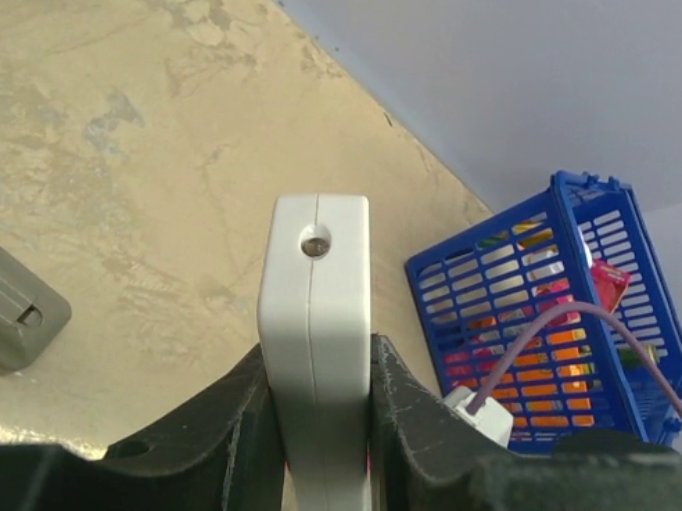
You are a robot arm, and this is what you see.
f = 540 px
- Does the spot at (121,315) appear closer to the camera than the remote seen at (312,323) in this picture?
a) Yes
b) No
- b
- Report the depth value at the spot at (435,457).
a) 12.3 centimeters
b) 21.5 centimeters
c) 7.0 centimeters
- c
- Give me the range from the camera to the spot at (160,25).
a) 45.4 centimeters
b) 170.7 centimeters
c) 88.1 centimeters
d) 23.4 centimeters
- a
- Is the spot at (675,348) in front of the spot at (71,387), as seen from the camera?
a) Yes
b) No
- b
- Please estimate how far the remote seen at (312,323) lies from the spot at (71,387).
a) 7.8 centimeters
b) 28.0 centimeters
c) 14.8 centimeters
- b
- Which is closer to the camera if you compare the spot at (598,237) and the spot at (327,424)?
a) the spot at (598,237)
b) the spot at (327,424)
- b
